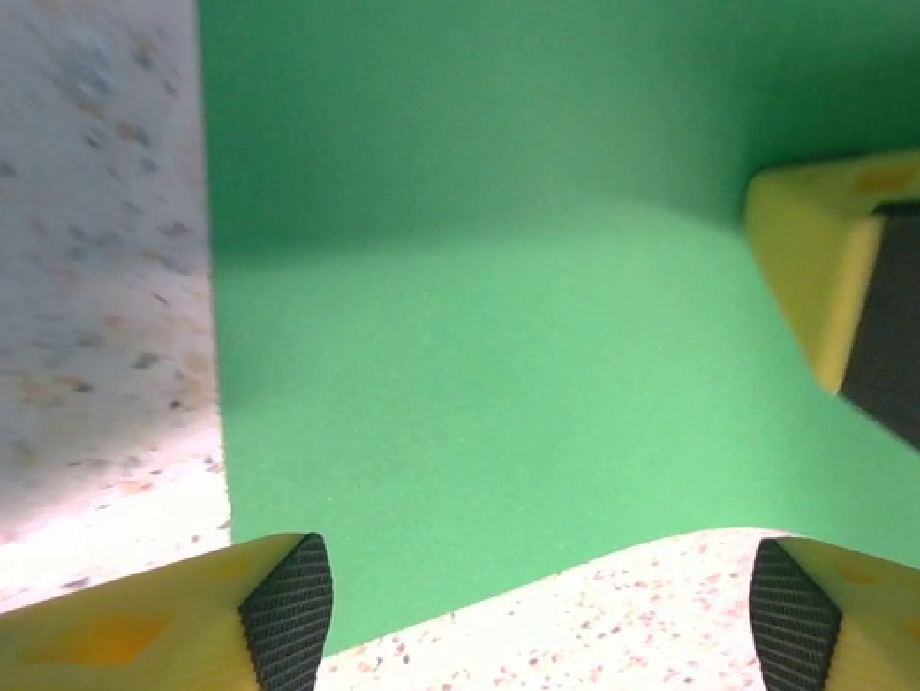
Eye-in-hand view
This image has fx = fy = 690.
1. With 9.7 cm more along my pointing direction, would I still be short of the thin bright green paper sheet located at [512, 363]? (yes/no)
no
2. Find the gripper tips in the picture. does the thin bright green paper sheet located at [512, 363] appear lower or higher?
higher
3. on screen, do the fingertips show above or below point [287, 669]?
above
